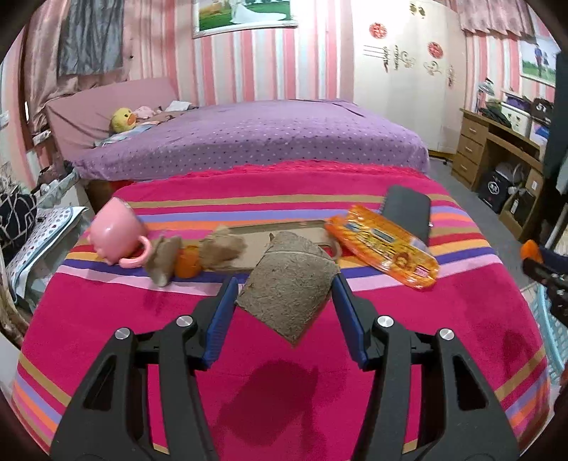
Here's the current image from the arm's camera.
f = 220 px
> Need depth of the point at (404, 231) from the camera.
Approx. 243 millimeters
> I want to know how far the point at (360, 182) is from the camera.
Approx. 362 millimeters
> the point at (296, 119) or the point at (378, 245) nearer to camera
The point at (378, 245)
